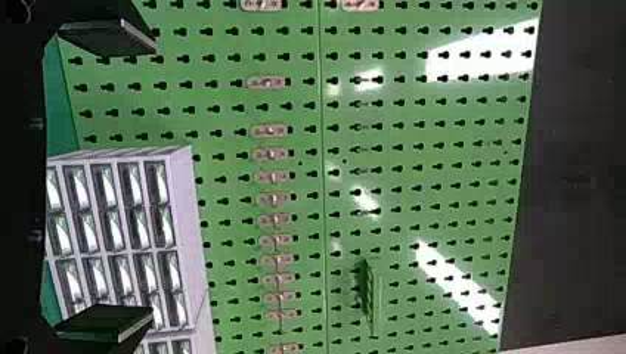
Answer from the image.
Can you tell how far the spot at 474,80 is from the camera, in millimeters?
Answer:
707 millimeters
In this photo, does the spot at 391,171 lie less than 1600 millimeters from the point the shot was taken from? Yes or no?
Answer:
Yes
which is deeper the spot at 622,123 or the spot at 213,160
Answer:
The spot at 622,123
1400 millimeters — is the spot at 386,92 closer than that to the camera? Yes or no?
Answer:
Yes
Depth estimate for the spot at 502,31, please. Measure in millimeters.
Answer:
699 millimeters
How far into the scene is the spot at 482,84, counting from the camera, in millimeters?
Answer:
712 millimeters
